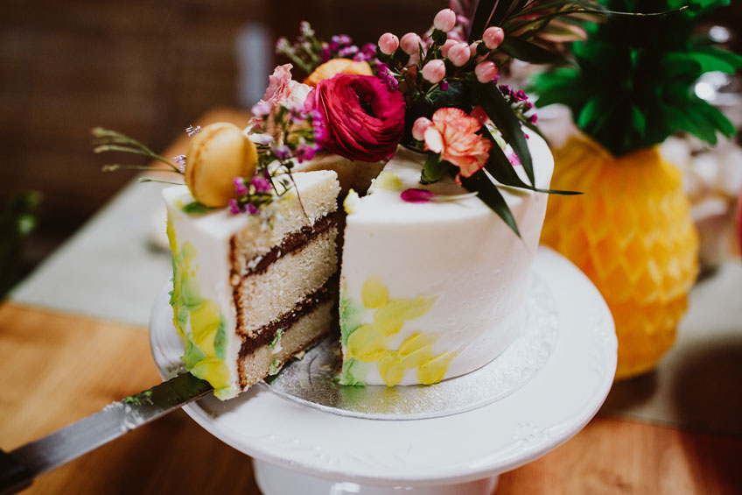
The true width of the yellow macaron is 3.6 cm.
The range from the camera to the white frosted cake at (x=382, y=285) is 42.8 cm.
